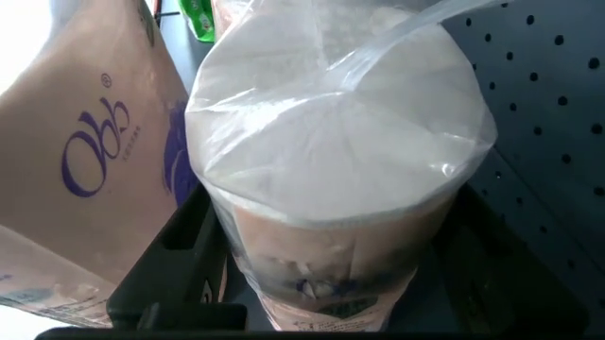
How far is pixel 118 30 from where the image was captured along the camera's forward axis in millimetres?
122

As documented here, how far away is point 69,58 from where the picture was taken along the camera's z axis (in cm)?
9.4

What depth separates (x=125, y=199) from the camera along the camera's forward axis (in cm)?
12.0

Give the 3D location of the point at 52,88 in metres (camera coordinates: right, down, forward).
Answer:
(-0.072, -0.024, 0.087)

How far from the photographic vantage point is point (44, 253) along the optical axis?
95 millimetres

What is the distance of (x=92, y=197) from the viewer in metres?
0.104

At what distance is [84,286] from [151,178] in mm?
49

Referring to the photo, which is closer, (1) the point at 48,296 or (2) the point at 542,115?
(1) the point at 48,296

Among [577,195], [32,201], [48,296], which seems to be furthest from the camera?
[577,195]

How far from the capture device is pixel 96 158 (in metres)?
0.105

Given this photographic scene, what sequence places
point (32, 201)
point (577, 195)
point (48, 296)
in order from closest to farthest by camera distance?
1. point (32, 201)
2. point (48, 296)
3. point (577, 195)

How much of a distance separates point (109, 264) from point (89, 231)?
19 mm

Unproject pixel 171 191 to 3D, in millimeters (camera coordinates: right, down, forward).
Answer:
(-65, 10, 153)

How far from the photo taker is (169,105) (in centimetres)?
16.2

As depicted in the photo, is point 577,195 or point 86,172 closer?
point 86,172

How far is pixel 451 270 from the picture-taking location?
93 mm

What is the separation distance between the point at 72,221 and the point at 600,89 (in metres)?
0.266

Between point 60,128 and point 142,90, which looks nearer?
point 60,128

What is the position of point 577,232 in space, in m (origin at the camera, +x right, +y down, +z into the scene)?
(0.174, 0.040, 0.193)

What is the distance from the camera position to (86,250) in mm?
107

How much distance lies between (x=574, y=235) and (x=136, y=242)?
0.254 metres

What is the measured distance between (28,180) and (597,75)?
27.1 cm

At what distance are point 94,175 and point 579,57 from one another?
26.3 cm
